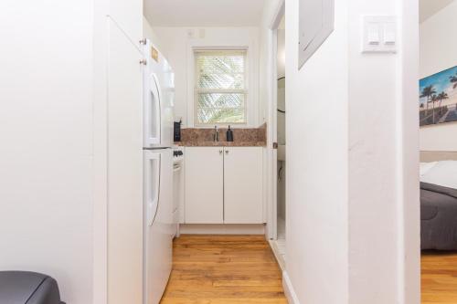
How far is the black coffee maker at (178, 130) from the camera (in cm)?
305.1
